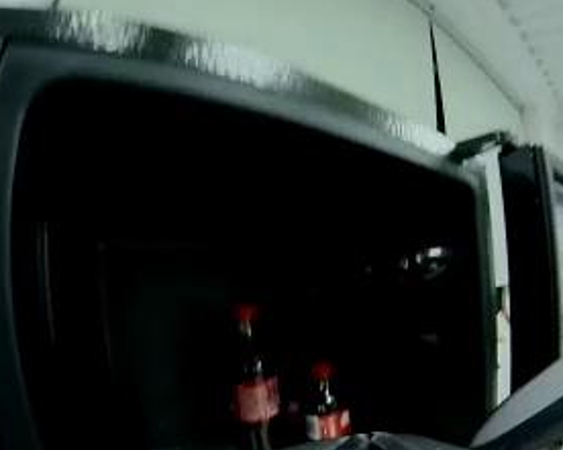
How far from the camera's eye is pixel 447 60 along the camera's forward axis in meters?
1.78

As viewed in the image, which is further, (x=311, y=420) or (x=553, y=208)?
(x=311, y=420)

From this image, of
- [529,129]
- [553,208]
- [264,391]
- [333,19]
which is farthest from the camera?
[529,129]

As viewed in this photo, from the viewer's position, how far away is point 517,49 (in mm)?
2068

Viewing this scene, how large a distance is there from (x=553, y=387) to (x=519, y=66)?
3.16 metres

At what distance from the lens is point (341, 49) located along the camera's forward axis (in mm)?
1248

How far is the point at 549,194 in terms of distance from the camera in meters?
0.20

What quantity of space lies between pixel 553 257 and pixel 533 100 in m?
3.49

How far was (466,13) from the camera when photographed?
5.549ft

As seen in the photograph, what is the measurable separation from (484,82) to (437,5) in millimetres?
821

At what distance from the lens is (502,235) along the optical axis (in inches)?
70.55

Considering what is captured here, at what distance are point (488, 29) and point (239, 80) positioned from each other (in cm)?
259.8

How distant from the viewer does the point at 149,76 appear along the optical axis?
0.13 metres

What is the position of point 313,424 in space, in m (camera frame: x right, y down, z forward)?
(0.028, 0.244, 0.330)

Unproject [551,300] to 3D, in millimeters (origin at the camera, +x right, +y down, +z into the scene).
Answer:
(222, 55, 187)

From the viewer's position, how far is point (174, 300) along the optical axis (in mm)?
435

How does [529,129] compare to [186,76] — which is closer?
[186,76]

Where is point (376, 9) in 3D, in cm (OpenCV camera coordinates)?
(41.3, -113.1, 142.8)

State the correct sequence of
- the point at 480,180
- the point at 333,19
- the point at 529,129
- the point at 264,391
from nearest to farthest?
the point at 480,180, the point at 264,391, the point at 333,19, the point at 529,129

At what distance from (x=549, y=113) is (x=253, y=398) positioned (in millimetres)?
4120

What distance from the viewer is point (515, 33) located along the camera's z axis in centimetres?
199.6

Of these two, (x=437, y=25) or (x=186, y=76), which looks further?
(x=437, y=25)

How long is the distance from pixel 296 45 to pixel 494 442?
127.3 centimetres
